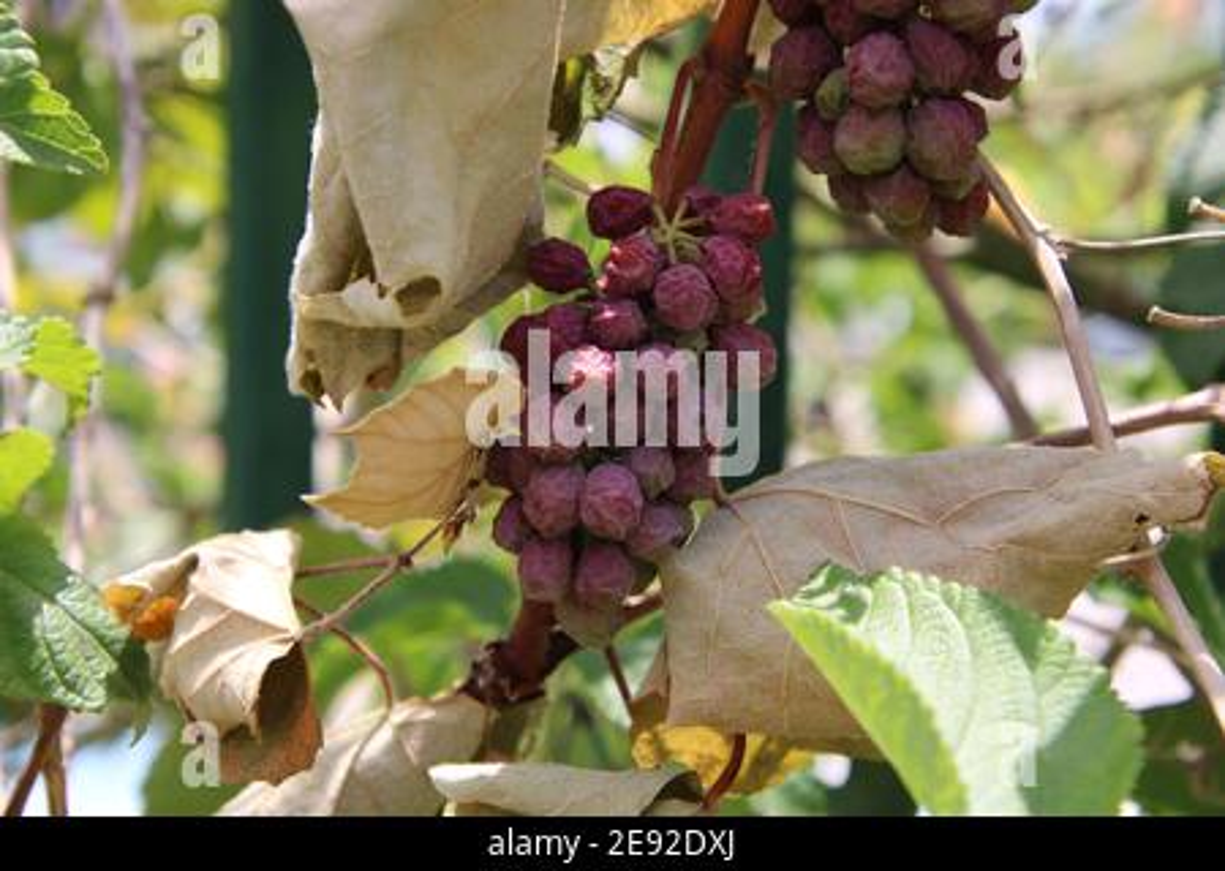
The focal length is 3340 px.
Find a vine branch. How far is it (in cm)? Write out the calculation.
Position in the image: (975, 341)
Endpoints: (921, 246), (1033, 436)
Size in pixels = √((1033 - 921)² + (436 - 246)²) = 221 px
Actual size ≈ 6.8 cm
Depth = focal length · actual size / size in pixels = 3340 · 6.8 / 221 = 102.8 cm
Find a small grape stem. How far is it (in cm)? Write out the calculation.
Position in the image: (360, 651)
Endpoints: (295, 597), (393, 706)
Size in pixels = √((393 - 295)² + (706 - 597)²) = 147 px
Actual size ≈ 3.6 cm
Depth = focal length · actual size / size in pixels = 3340 · 3.6 / 147 = 81.8 cm
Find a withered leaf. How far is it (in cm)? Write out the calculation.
Position in the image: (377, 766)
Endpoints: (224, 815), (488, 719)
Size in pixels = √((488 - 224)² + (815 - 719)²) = 281 px
Actual size ≈ 7.0 cm
Depth = focal length · actual size / size in pixels = 3340 · 7.0 / 281 = 83.2 cm
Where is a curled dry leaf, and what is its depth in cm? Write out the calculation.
Position in the image: (567, 790)
Endpoints: (434, 785), (700, 796)
Size in pixels = √((700 - 434)² + (796 - 785)²) = 266 px
Actual size ≈ 6.0 cm
Depth = focal length · actual size / size in pixels = 3340 · 6.0 / 266 = 75.3 cm
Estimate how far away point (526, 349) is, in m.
0.73
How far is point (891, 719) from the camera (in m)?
0.63
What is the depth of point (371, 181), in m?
0.72
